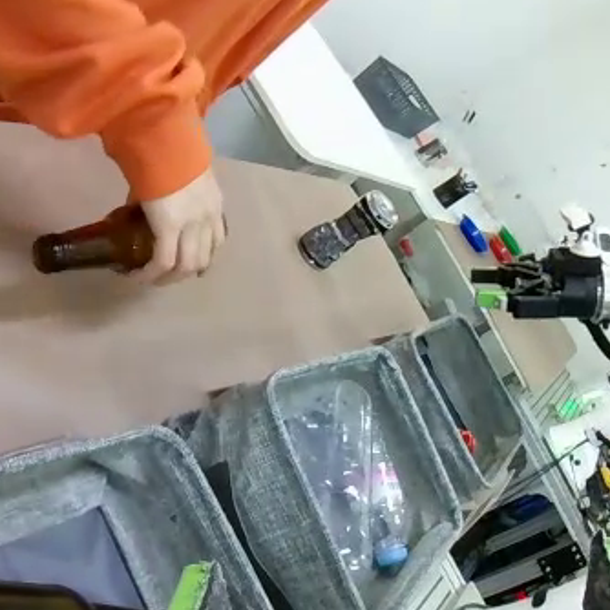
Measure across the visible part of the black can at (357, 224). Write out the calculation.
True span ≈ 13.8 cm
Endpoints: (306, 258), (392, 202)
Span in pixels = √((392 − 306)² + (258 − 202)²) = 103 px
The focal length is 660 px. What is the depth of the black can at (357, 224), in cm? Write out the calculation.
Depth = focal length × true span ÷ span in pixels = 660 × 13.8 ÷ 103 = 88.4 cm
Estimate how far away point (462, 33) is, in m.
2.998
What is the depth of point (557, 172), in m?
3.089
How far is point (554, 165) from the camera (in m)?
3.084
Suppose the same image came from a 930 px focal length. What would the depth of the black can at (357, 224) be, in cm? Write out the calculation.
Depth = focal length × true span ÷ span in pixels = 930 × 13.8 ÷ 103 = 124.6 cm
